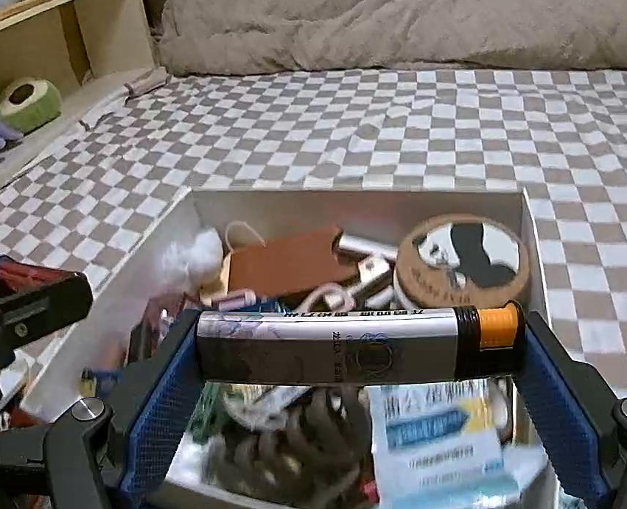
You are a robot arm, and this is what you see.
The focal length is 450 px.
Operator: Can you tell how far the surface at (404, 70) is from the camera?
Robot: 88.1 centimetres.
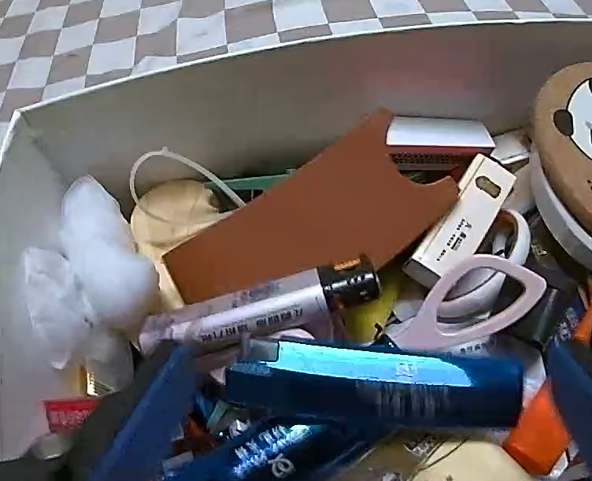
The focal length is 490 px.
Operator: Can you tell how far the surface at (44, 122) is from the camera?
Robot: 17.6 centimetres.
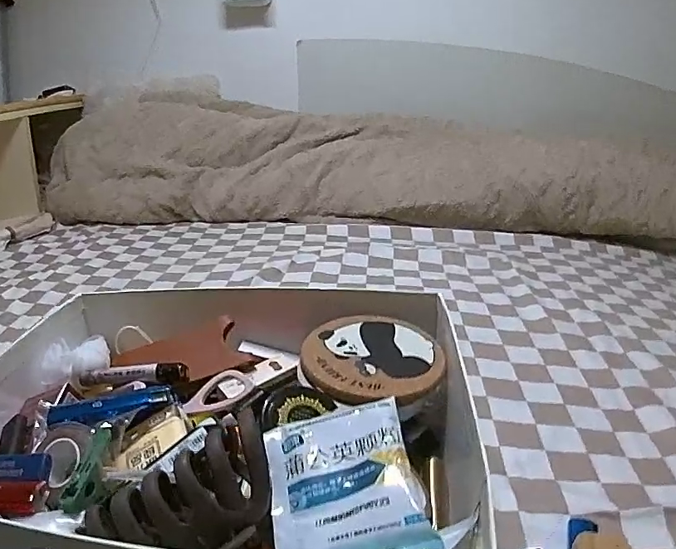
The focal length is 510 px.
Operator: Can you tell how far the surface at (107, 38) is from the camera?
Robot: 123.9 centimetres.
